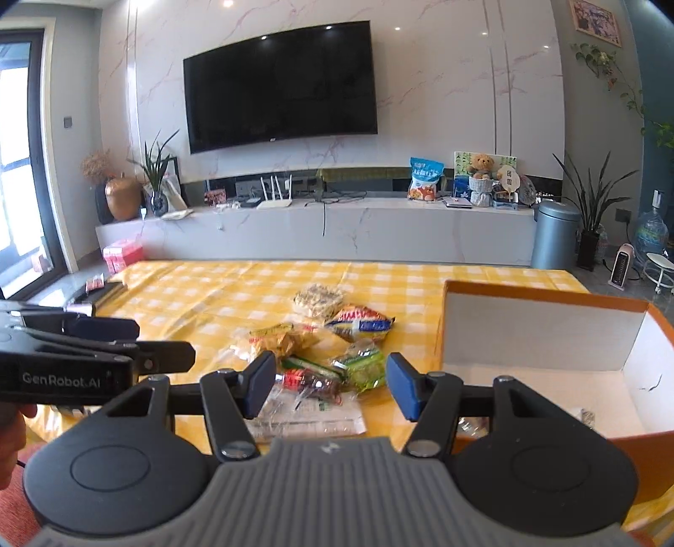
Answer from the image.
The z-distance from the camera to the point at (493, 94) is five feet.
The distance separating the point at (442, 128) and the point at (509, 264) is roughly three feet.
Comparing the point at (565, 157) with the point at (381, 281), the object at greater depth is the point at (565, 157).
From the lens, the point at (442, 128) is about five feet away.
Measured from the camera, the closer of the point at (509, 264) and the point at (307, 409) is the point at (307, 409).
The point at (106, 123) sits six feet from the camera.
